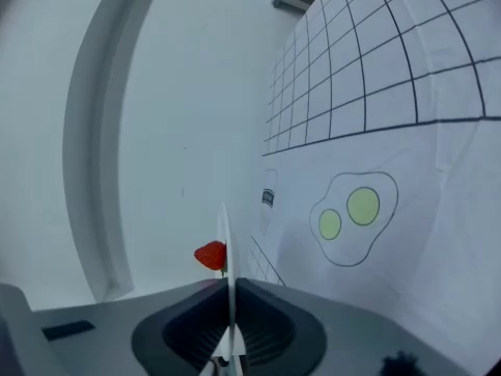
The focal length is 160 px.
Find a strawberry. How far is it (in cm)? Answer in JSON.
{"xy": [212, 254], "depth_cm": 15.5}
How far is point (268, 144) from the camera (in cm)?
50.1
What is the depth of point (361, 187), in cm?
16.3
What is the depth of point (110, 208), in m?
0.592
